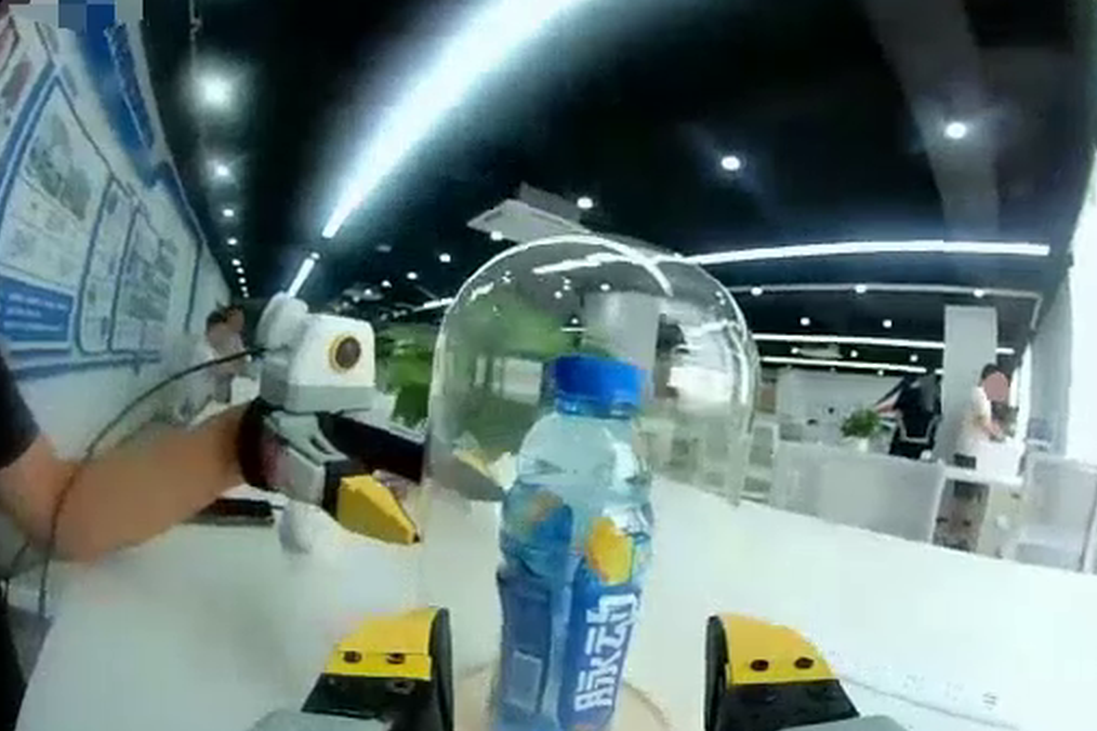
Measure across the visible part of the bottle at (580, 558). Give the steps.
Real span ≈ 6.3 cm
Edges: (503, 554), (648, 563)
Span in the image = sqrt((648 - 503)^2 + (563 - 554)^2) = 145 px
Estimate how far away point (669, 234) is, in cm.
408.0
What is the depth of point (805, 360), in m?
5.12
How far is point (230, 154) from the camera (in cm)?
281.9
